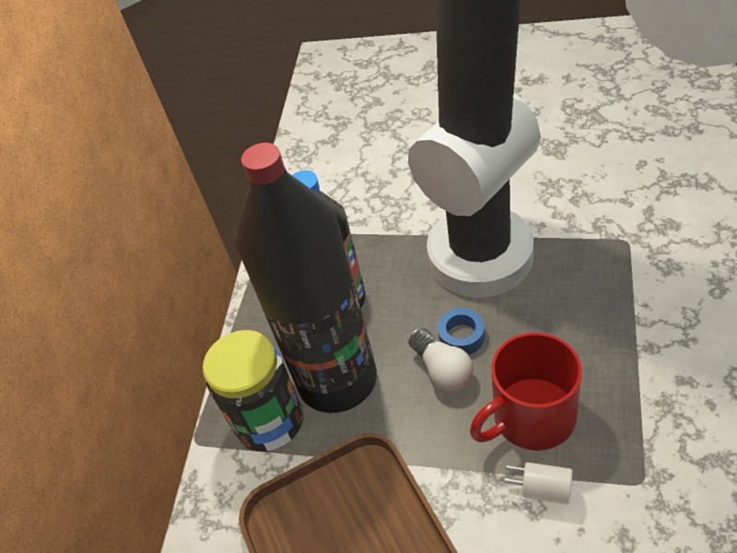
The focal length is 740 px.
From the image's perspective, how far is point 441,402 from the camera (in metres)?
0.758

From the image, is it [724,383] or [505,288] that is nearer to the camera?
[724,383]

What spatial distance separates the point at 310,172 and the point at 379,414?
25.4 cm

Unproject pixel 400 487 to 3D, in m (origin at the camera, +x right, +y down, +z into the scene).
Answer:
(0.030, 0.199, 0.702)

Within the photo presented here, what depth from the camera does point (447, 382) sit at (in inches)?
28.97

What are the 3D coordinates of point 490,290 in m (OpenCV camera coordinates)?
(0.135, 0.016, 0.823)

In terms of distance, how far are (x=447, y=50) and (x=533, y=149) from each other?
0.171 metres

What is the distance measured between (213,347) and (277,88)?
1928mm

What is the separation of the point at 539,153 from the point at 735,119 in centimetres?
25.4

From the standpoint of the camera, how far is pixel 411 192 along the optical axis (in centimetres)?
96.6

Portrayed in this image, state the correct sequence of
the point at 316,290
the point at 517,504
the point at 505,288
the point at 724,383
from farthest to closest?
the point at 505,288 > the point at 724,383 > the point at 517,504 > the point at 316,290

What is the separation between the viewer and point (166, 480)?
4.497 ft

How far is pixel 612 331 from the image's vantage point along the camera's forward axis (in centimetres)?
78.1

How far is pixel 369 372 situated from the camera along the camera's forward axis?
2.497 ft

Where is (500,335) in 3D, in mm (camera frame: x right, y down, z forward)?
(142, 64, 799)

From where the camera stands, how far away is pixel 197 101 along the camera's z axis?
8.230 feet

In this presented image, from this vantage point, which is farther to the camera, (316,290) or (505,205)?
(505,205)

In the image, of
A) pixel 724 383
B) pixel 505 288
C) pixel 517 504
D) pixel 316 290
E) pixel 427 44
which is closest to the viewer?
pixel 316 290

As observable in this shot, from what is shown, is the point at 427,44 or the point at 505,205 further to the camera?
the point at 427,44

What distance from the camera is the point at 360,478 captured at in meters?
0.714

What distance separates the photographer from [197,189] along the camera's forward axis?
5.058 feet

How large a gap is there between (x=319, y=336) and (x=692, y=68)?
0.711m

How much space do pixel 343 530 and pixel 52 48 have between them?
0.793 meters
